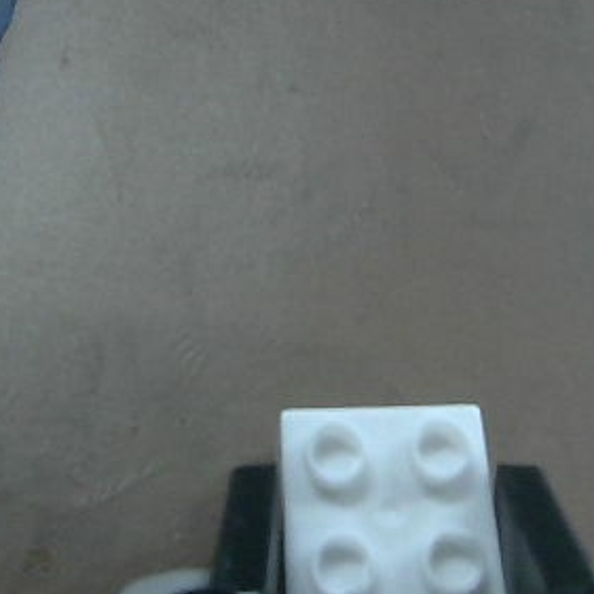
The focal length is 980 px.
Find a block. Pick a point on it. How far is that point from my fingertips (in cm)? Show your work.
Where the fingertips would meet: pixel (389, 534), depth ≈ 16.0 cm
Block: pixel (387, 502), depth ≈ 14.3 cm
Ahead = object depth - fingertip depth = 14.3 - 16.0 = -1.7 cm
Right of the fingertips ≈ -0.1 cm
Down from the fingertips ≈ -1.1 cm
Straight-line distance = sqrt(ahead^2 + right^2 + down^2) = sqrt((-1.7)^2 + (-0.1)^2 + (-1.1)^2) = 2.0 cm
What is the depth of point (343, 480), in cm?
14.2
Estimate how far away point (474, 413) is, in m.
0.152
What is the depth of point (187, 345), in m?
0.175
